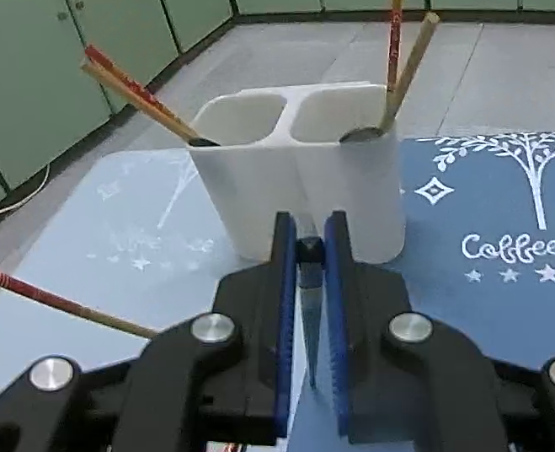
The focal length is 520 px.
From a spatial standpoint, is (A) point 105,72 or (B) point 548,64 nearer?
(A) point 105,72

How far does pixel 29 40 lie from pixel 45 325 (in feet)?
4.378

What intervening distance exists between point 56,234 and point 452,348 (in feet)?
1.713

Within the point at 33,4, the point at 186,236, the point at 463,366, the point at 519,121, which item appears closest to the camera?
the point at 463,366

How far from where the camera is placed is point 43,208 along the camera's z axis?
1.537 m

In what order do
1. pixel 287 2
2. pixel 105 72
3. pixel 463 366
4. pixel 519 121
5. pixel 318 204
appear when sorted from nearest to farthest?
pixel 463 366, pixel 105 72, pixel 318 204, pixel 519 121, pixel 287 2

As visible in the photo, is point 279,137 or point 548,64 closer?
point 279,137

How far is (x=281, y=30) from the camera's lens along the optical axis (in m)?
2.137

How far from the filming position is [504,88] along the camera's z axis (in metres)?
1.397

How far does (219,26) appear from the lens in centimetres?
222.1

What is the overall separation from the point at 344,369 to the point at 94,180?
1.813 ft

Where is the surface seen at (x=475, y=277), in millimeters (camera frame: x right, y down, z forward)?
(143, 43, 362)

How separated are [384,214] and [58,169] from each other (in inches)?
62.57

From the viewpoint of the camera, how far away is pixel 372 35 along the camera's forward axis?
187.9 cm

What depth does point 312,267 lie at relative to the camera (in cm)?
13.1

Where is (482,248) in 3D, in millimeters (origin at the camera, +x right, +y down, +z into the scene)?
(156, 22, 378)

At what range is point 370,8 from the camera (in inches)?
76.16

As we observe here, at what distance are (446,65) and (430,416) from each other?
1.687 m

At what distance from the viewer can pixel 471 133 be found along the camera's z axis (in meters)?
1.294

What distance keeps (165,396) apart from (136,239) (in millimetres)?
437

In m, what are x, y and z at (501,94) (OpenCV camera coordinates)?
(0.659, -0.365, 1.380)

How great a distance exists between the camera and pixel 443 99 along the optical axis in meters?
1.444

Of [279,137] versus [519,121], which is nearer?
[279,137]
